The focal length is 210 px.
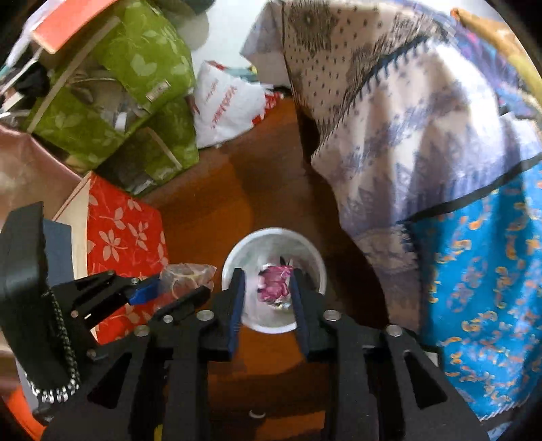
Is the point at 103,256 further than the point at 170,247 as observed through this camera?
No

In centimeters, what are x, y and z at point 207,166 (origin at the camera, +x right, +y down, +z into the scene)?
(-20.3, -20.7, 70.9)

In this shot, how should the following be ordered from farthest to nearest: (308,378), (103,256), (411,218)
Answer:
(308,378) → (103,256) → (411,218)

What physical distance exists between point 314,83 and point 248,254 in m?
0.324

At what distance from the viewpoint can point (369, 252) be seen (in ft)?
0.673

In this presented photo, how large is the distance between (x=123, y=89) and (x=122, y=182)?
0.413 meters

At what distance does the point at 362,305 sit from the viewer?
17.92 inches

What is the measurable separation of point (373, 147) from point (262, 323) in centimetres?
32.8

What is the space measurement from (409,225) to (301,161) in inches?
20.59

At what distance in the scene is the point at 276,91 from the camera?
0.694m

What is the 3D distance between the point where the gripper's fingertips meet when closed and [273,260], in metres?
0.390

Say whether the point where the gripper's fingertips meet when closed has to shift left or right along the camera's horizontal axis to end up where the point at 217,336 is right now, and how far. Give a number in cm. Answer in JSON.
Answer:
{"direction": "left", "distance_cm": 1.8}

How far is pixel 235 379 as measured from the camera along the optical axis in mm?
472

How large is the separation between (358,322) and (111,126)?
788mm

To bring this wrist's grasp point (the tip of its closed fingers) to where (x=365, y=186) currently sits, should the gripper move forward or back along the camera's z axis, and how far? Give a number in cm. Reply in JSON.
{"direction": "forward", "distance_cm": 3.4}

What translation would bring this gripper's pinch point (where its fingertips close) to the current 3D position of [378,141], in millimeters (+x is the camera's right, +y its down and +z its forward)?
(85, -100, 3)

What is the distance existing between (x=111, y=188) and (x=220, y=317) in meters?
0.583

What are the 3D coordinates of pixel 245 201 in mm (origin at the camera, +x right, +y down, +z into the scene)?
(-58, -71, 628)

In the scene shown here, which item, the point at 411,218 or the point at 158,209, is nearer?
the point at 411,218

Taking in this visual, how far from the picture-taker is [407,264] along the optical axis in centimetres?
15.1

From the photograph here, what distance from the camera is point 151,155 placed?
0.597m

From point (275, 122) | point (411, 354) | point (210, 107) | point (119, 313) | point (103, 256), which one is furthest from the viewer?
point (275, 122)

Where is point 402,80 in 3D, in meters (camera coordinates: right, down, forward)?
(0.094, -0.098, 0.093)

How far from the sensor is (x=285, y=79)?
0.353m

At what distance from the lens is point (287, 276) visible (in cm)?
12.4

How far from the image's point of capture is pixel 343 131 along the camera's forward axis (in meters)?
0.156
